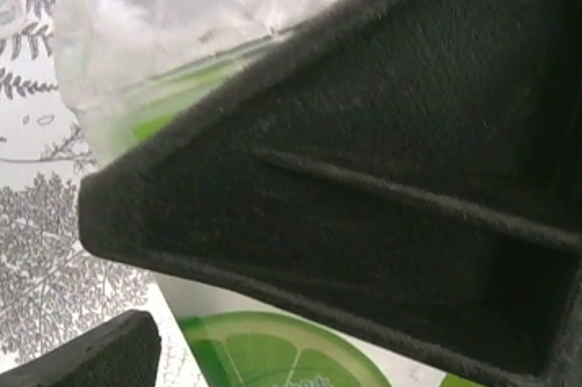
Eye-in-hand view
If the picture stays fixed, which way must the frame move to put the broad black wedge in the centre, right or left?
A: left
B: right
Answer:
B
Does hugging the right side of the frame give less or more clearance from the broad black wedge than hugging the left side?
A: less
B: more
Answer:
A
